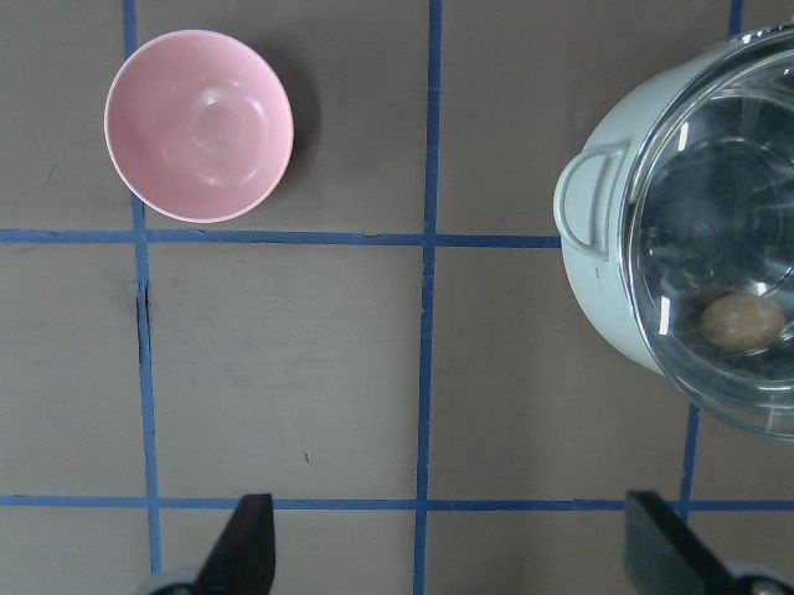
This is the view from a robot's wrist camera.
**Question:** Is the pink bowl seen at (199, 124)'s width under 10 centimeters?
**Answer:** No

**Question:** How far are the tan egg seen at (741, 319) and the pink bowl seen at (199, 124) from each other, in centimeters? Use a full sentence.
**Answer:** The tan egg seen at (741, 319) and the pink bowl seen at (199, 124) sit about 44.1 centimeters from each other.

